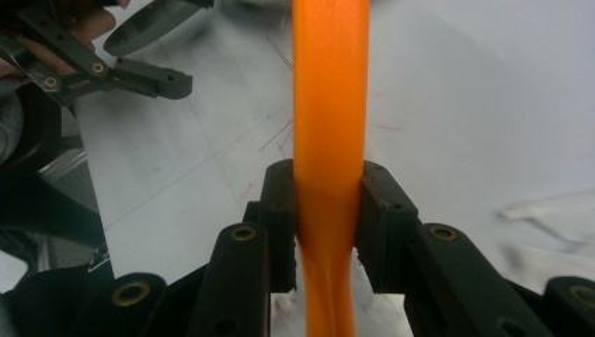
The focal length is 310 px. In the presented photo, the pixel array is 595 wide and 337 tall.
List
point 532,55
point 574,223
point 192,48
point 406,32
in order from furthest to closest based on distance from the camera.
point 192,48, point 406,32, point 532,55, point 574,223

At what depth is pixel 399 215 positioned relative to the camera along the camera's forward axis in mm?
74

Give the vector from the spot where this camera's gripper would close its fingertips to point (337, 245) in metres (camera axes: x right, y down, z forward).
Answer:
(0.003, 0.017, -0.020)

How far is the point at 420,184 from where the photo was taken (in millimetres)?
177

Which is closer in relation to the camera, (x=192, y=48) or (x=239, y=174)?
(x=239, y=174)

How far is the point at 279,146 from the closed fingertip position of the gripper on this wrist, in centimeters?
10.7

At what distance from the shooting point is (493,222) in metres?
0.16

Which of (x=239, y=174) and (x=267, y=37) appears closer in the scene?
(x=239, y=174)

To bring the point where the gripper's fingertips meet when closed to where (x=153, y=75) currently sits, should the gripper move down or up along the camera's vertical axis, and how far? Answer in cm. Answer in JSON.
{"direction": "up", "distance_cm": 5.9}

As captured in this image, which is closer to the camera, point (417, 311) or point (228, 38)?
point (417, 311)

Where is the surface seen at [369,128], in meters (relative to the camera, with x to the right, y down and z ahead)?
(0.047, -0.026, 0.198)

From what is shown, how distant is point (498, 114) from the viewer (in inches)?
6.89

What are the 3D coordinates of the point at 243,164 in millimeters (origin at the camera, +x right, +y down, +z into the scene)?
(-38, -2, 218)

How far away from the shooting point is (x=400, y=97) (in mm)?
199

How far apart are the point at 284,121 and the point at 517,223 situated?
0.15m

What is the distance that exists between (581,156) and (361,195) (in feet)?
0.47

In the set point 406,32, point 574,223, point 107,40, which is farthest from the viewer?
point 107,40

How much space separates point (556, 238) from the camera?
5.75 inches

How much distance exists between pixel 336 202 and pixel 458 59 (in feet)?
0.53

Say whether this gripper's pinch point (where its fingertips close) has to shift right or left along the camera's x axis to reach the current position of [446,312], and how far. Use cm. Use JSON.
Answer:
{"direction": "right", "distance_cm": 1.8}

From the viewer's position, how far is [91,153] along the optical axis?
267mm

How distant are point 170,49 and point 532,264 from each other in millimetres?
308

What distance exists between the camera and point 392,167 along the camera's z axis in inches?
7.28

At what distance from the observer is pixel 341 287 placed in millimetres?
96

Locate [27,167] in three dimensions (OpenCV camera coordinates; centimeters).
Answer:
(-27.4, 0.0, 30.8)

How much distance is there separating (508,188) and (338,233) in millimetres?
123

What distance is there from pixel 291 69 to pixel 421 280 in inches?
7.69
